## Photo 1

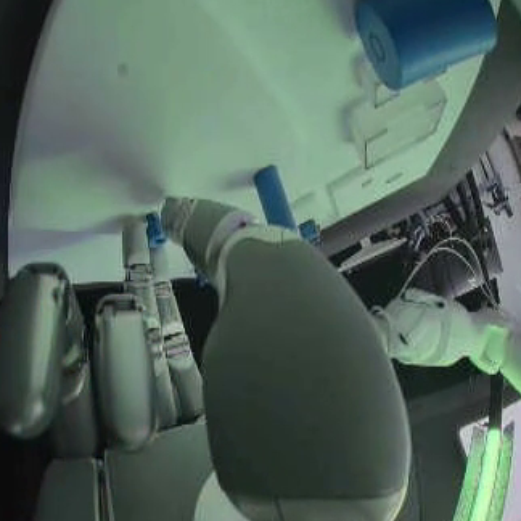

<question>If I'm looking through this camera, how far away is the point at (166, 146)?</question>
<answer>approximately 3.5 inches</answer>
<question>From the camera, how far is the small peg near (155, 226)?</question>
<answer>approximately 4.5 inches</answer>
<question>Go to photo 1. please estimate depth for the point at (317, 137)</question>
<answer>approximately 5.3 inches</answer>
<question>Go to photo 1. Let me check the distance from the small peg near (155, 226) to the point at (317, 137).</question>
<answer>approximately 4.4 inches</answer>
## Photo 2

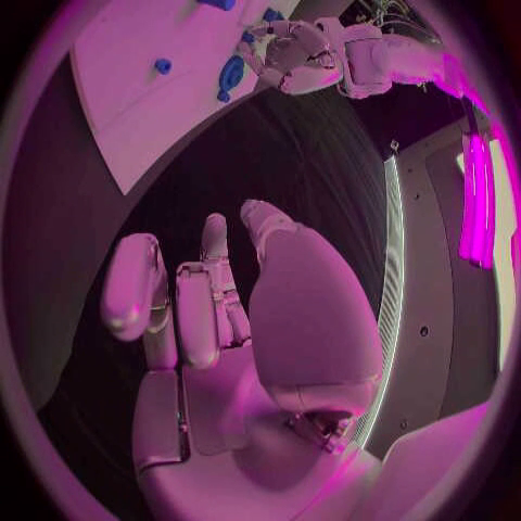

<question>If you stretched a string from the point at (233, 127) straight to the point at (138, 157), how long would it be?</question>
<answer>approximately 10.3 inches</answer>
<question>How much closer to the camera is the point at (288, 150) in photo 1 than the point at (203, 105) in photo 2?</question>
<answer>2.3 inches</answer>
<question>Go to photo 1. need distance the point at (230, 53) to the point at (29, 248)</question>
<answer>approximately 5.8 inches</answer>
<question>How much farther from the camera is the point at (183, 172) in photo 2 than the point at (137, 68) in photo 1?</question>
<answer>8.1 inches</answer>
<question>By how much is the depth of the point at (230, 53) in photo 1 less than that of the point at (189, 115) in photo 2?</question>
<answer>4.6 inches</answer>
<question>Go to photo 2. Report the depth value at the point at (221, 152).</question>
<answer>approximately 12.1 inches</answer>
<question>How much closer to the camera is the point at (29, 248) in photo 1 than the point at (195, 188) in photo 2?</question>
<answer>7.6 inches</answer>
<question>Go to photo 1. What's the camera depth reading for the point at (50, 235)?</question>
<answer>approximately 3.5 inches</answer>
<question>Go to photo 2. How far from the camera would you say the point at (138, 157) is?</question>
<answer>approximately 5.6 inches</answer>
